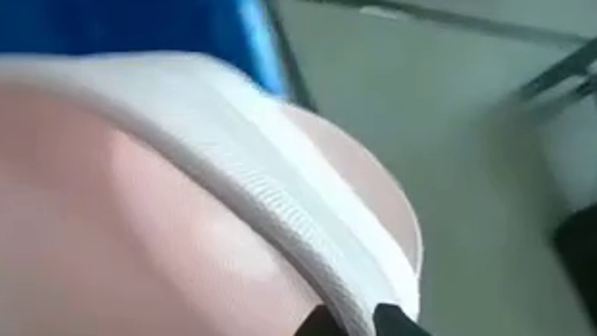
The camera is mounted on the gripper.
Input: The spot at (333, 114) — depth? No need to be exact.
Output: 2.1 metres
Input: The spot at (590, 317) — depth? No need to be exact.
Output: 2.5 metres
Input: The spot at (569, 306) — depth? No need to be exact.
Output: 2.4 metres
